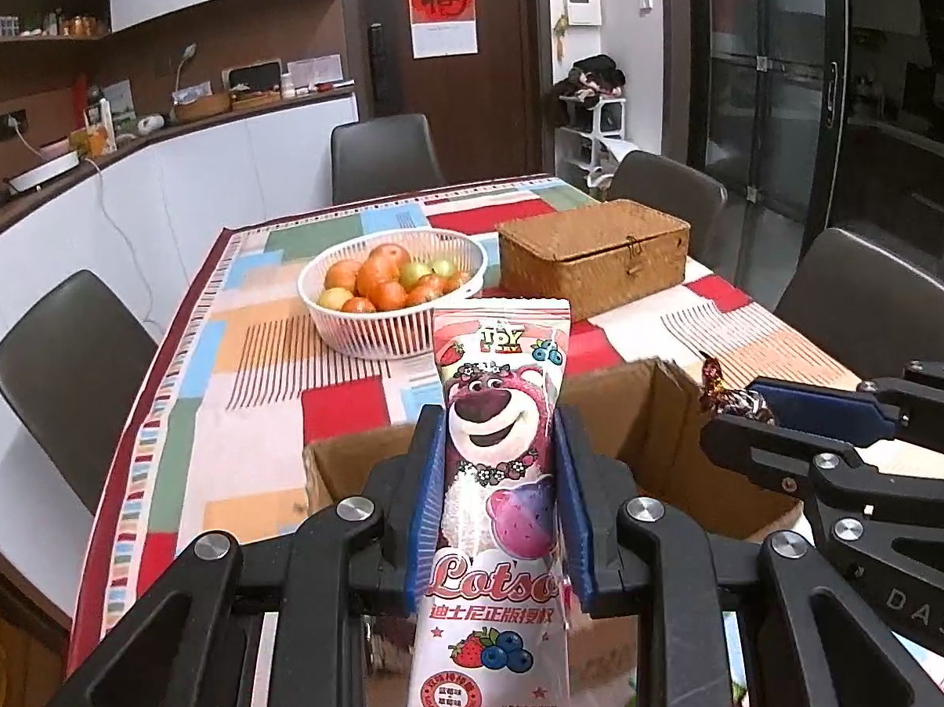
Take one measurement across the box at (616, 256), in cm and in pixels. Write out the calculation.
Physical size ≈ 27.7 cm
Opposite edges: (501, 279), (688, 242)
Apparent size = √((688 − 501)² + (279 − 242)²) = 191 px
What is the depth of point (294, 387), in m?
0.52
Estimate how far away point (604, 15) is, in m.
2.08
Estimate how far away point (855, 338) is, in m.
0.55
